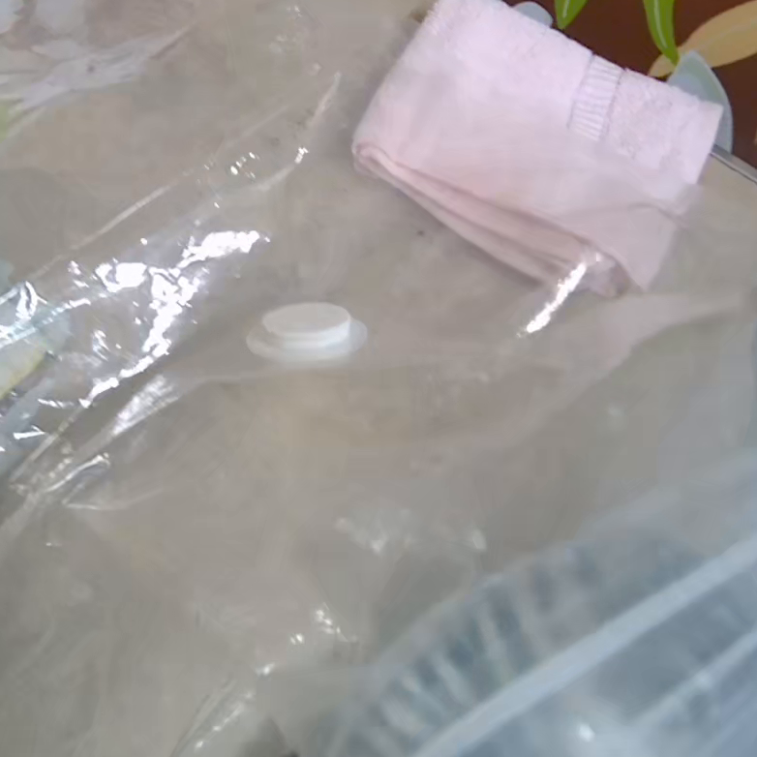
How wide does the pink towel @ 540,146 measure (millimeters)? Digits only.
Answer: 190
